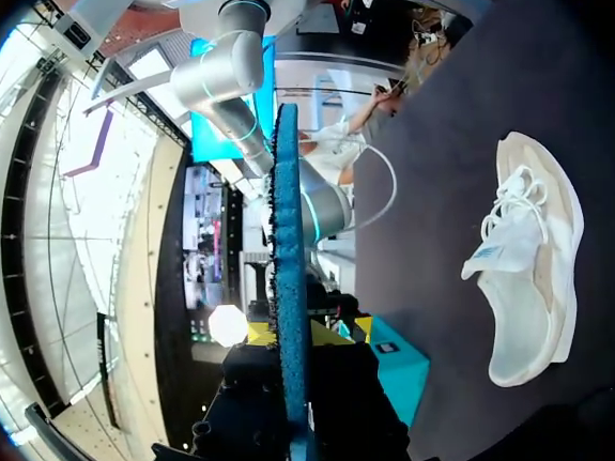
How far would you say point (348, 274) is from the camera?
105.17 inches

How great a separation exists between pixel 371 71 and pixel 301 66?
1.950ft

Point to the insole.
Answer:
[286,242]

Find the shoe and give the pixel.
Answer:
(527,272)

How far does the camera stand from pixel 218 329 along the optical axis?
13.898ft

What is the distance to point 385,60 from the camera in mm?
1379

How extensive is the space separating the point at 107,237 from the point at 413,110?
5.523 meters

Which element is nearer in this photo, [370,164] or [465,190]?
[465,190]

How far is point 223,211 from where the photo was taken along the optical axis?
18.699ft

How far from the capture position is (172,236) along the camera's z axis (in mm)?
5176

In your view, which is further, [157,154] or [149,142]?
[157,154]

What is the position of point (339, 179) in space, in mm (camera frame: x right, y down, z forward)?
(214, -342, 1474)

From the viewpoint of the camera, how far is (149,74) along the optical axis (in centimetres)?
195.7

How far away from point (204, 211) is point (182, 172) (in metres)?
1.349

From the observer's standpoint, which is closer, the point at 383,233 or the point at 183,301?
the point at 383,233

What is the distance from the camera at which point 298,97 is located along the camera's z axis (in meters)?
3.432

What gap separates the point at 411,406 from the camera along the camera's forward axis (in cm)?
38.5

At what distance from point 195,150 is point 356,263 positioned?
1417 mm

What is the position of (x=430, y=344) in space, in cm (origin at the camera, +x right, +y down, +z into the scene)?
(27.9, 25.5, 40.8)
